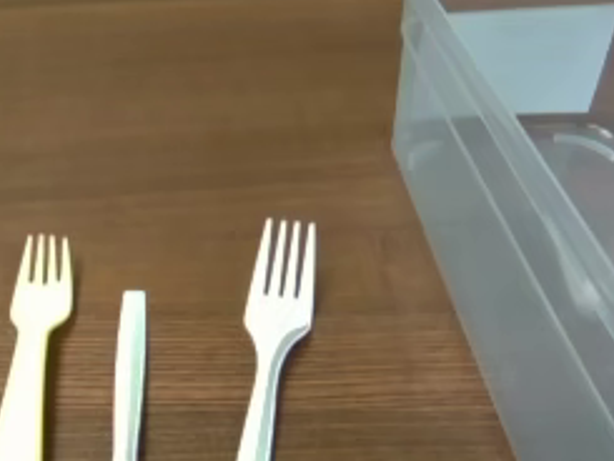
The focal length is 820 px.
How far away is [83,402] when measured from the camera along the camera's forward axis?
11.71 inches

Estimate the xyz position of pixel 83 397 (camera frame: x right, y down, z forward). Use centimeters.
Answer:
(-8.4, 6.4, 29.9)

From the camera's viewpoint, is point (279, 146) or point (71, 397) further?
point (279, 146)

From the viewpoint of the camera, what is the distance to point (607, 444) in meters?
0.229

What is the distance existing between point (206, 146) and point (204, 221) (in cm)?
6.6

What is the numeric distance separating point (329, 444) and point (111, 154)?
0.707 feet

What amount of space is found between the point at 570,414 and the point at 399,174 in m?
0.199

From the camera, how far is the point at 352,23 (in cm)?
57.3

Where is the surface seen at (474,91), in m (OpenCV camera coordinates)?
(0.055, -0.047, 0.301)

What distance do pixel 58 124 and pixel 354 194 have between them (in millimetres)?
174

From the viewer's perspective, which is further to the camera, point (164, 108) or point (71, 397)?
point (164, 108)

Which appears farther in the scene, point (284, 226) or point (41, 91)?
point (41, 91)

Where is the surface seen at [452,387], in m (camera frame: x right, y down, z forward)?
(0.052, 0.059, 0.321)

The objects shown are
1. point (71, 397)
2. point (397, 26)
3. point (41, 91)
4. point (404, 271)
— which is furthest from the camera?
point (397, 26)

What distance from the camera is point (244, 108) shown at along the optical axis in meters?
0.477

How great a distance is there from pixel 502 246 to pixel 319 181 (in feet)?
0.469

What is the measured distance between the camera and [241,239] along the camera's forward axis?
15.09 inches

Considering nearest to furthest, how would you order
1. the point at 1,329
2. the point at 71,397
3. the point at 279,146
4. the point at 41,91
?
the point at 71,397
the point at 1,329
the point at 279,146
the point at 41,91

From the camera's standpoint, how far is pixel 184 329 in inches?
13.12

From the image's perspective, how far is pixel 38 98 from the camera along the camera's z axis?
479mm

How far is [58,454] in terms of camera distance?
0.907 feet

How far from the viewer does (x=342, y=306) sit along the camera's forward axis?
0.351m

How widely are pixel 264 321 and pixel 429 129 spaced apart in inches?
4.53
